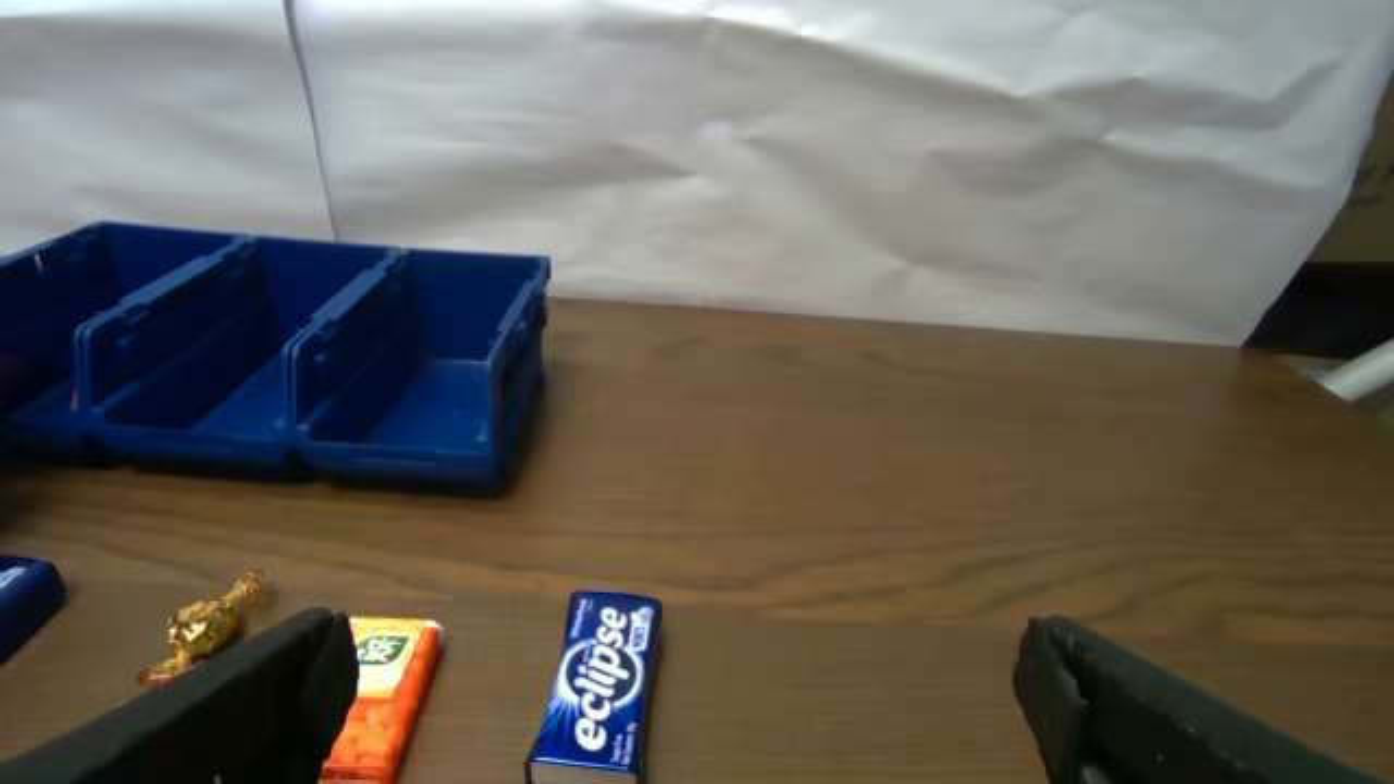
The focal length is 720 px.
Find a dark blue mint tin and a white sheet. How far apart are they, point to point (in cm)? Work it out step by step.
Dark blue mint tin: at (589, 743), depth: about 23.6 cm
White sheet: at (1024, 164), depth: about 55.8 cm
Offset across the image: about 42.0 cm
Depth offset = 55.8 - 23.6 = 32.2 cm
Total distance = sqrt(offset across the image^2 + depth offset^2) = sqrt(42.0^2 + 32.2^2) = 52.9 cm
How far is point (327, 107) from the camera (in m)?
0.523
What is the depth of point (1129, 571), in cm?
36.7
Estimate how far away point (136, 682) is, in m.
0.267
